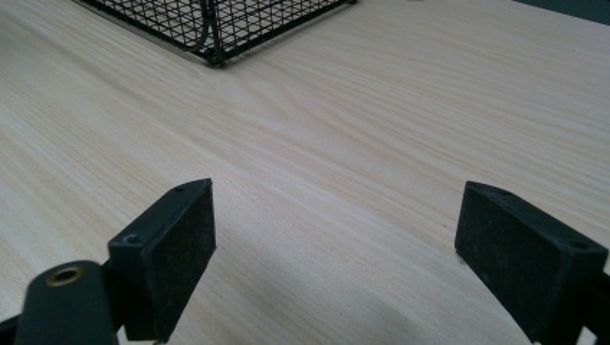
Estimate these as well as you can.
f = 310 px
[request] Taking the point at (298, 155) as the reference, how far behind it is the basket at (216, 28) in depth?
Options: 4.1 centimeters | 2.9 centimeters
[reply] 2.9 centimeters
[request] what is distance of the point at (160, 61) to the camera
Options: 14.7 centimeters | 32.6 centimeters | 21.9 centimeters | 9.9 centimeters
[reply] 21.9 centimeters
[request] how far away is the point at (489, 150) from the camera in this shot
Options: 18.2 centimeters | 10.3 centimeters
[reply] 18.2 centimeters
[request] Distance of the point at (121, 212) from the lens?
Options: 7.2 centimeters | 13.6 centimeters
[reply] 13.6 centimeters
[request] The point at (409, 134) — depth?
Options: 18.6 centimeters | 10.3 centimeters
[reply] 18.6 centimeters
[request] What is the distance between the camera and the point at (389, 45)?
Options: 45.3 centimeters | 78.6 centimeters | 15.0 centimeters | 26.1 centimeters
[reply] 26.1 centimeters
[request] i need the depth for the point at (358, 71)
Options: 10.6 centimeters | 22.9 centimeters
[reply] 22.9 centimeters
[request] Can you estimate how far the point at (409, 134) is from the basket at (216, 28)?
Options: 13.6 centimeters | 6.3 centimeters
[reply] 13.6 centimeters
